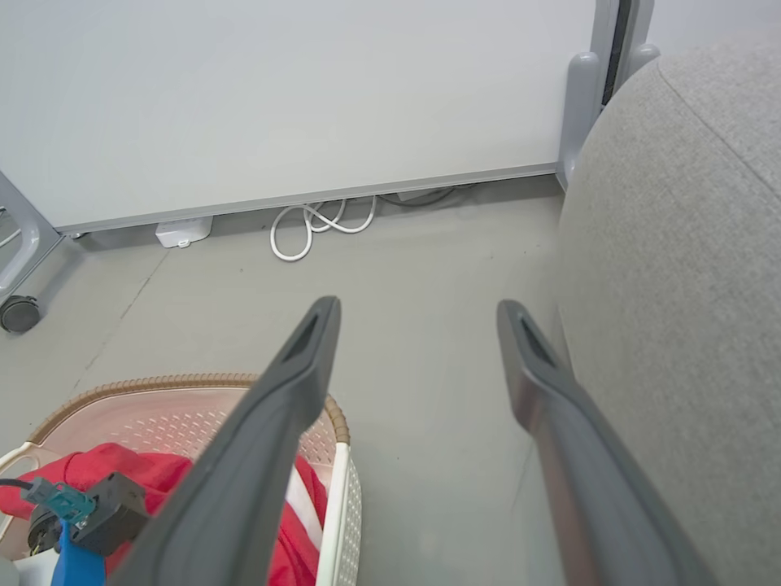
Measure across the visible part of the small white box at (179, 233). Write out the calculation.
Physical span ≈ 9.6 cm
Opposite edges: (157, 237), (210, 230)
Span in pixels = √((210 − 157)² + (237 − 230)²) = 53 px
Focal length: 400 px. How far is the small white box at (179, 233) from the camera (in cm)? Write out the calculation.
Depth = focal length × physical span ÷ span in pixels = 400 × 9.6 ÷ 53 = 72.5 cm
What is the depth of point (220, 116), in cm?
57.6
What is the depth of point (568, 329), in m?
0.355
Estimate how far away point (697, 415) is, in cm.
16.3
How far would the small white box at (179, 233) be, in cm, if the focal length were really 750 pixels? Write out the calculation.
Depth = focal length × physical span ÷ span in pixels = 750 × 9.6 ÷ 53 = 135.8 cm
